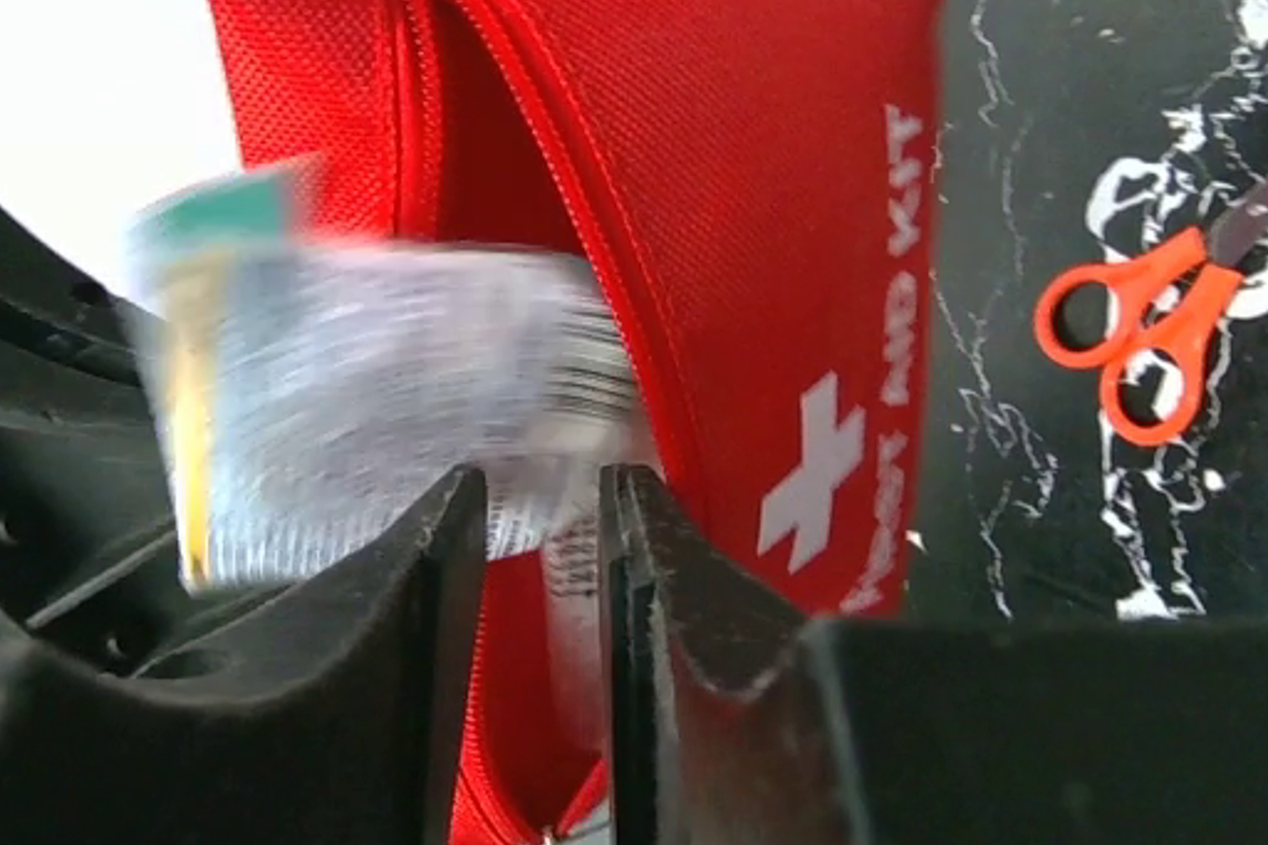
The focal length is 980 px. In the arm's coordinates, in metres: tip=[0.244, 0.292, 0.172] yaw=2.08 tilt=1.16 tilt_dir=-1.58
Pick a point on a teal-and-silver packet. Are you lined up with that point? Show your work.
Teal-and-silver packet: pixel (370, 387)
Spot straight below the gripper: (1162, 325)
Gap right in the picture ≈ -0.006 m
Gap up in the picture ≈ 0.018 m (as if seen from straight overhead; perspective puts the point's pixel below the landing spot)
Picture right, in the arm's axes = (cos(yaw), sin(yaw)) = (cos(2.08), sin(2.08)) = (-0.487, 0.873)
Picture up, in the arm's axes = (-sin(yaw), cos(yaw)) = (-0.873, -0.487)
Move = gap right × picture right + gap up × picture up = -0.006 × (-0.487, 0.873) + 0.018 × (-0.873, -0.487) = (-0.013, -0.014) m
Target = tip + move = (0.244, 0.292) + (-0.013, -0.014) = (0.231, 0.278) m
Distance to move = √((-0.013)² + (-0.014)²) = 0.019 m
Lined up (within 0.02 m)? 0.019 < 0.02, so yes
